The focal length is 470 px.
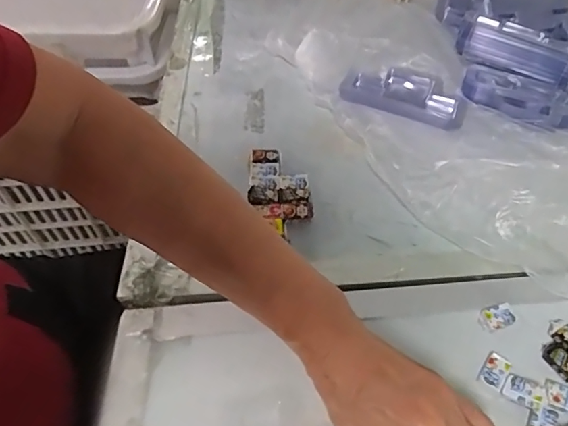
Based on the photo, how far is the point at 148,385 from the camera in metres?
0.349

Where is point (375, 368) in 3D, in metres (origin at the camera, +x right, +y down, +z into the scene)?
(0.054, 0.091, 0.274)

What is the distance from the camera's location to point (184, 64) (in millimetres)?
591

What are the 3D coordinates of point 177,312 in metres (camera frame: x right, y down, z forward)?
(-0.078, 0.076, 0.379)

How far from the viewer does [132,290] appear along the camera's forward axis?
0.392 metres

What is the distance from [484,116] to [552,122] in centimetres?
7.0

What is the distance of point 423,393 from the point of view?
0.268 meters

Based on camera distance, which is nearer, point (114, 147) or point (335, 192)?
point (114, 147)

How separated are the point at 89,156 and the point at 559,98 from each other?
1.562 ft

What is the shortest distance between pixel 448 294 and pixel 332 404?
0.506 ft

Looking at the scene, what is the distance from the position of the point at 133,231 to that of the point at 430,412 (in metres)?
0.212

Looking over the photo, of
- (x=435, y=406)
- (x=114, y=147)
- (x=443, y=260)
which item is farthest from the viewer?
(x=443, y=260)

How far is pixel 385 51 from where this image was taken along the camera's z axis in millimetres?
541

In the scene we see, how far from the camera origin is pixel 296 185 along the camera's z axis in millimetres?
435

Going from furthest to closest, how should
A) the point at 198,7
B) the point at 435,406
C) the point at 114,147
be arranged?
the point at 198,7 > the point at 114,147 > the point at 435,406

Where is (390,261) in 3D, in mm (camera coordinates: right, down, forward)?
(94, 42, 403)

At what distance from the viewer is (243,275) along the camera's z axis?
11.55 inches

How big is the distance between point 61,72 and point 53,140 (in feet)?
0.138

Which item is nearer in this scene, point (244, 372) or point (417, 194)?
point (244, 372)

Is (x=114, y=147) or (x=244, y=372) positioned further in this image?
(x=244, y=372)

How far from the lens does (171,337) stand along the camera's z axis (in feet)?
1.209

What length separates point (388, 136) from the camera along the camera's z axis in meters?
0.477

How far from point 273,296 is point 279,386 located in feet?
0.280
